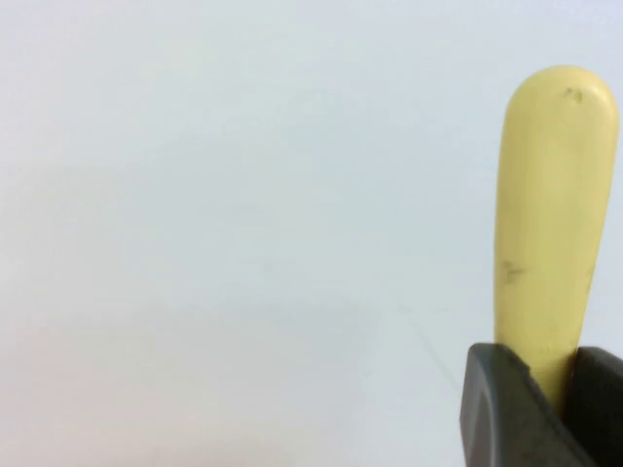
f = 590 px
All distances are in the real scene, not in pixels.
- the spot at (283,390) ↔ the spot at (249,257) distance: 3.0 inches
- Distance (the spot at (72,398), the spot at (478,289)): 8.4 inches
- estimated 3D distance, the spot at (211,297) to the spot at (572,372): 6.6 inches
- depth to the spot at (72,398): 9.5 inches
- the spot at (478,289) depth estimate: 12.9 inches
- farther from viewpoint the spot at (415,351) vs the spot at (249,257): the spot at (415,351)
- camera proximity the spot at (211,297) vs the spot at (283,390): the spot at (211,297)
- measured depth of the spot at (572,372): 4.3 inches
